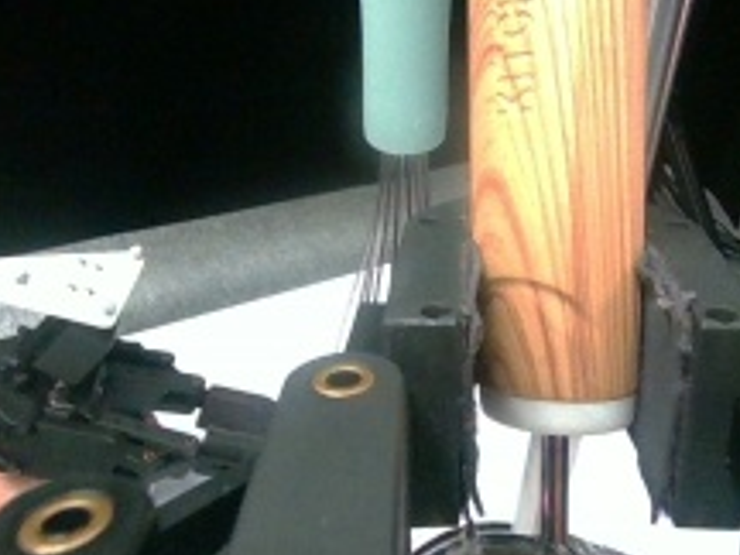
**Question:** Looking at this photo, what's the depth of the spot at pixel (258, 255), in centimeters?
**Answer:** 146.3

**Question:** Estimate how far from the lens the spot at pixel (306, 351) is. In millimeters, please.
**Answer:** 519

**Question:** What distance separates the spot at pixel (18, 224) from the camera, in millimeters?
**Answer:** 1383

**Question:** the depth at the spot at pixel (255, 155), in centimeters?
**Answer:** 147.2

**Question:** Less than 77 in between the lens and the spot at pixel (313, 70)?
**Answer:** Yes

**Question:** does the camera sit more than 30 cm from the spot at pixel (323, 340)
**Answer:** Yes

